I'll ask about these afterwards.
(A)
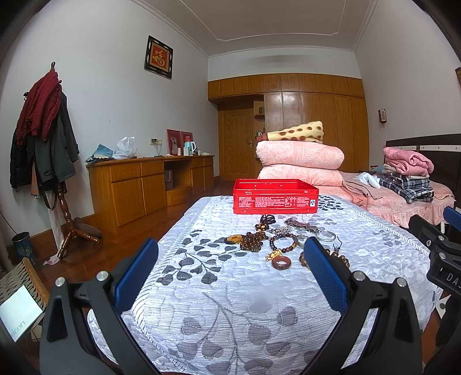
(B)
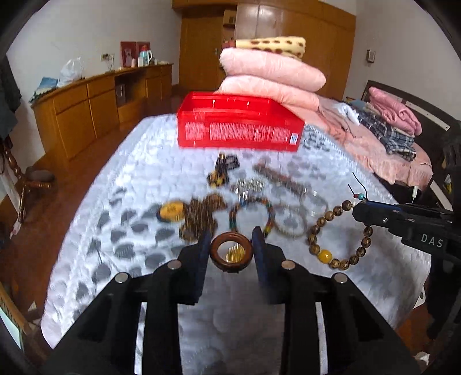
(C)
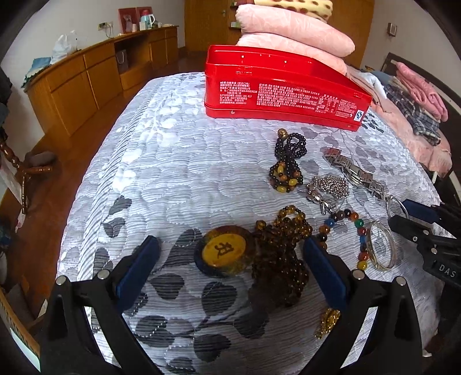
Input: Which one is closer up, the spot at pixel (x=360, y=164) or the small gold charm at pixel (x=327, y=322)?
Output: small gold charm at pixel (x=327, y=322)
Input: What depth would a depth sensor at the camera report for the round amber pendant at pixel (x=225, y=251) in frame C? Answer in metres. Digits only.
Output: 0.105
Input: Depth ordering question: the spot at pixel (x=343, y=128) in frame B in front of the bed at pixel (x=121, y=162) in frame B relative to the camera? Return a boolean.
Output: False
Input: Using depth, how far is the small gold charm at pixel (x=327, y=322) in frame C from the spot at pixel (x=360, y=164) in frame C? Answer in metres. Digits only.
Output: 0.183
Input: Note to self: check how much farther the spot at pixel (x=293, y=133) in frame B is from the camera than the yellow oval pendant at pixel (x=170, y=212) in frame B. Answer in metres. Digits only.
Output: 0.132
